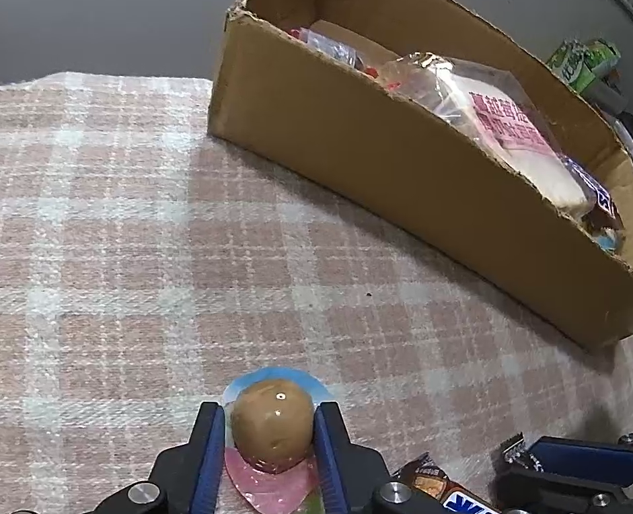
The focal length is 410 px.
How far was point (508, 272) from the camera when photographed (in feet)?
0.600

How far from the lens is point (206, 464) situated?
0.087 meters

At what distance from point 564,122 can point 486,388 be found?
8.70 inches

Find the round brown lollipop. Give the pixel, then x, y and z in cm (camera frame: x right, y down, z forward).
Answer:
[271,422], at (-1.2, 4.6, 10.9)

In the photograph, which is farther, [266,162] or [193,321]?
[266,162]

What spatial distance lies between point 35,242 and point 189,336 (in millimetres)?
67

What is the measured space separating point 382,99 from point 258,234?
0.069 metres

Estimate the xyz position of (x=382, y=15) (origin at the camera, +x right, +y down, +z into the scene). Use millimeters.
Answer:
(50, -169, 252)

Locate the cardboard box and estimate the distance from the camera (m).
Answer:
(385,177), 0.164 m

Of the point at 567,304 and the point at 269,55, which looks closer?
the point at 269,55

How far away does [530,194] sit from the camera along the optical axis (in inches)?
5.49

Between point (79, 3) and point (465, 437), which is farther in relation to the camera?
point (79, 3)

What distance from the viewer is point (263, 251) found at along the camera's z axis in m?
0.157

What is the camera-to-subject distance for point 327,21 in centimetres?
26.3

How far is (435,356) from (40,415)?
0.487 ft

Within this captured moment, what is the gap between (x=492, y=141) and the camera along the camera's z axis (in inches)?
7.52

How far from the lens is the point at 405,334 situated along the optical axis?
0.163 metres

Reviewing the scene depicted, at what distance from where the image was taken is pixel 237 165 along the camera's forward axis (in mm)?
173

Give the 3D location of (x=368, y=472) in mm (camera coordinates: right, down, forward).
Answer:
(13, 48, 85)
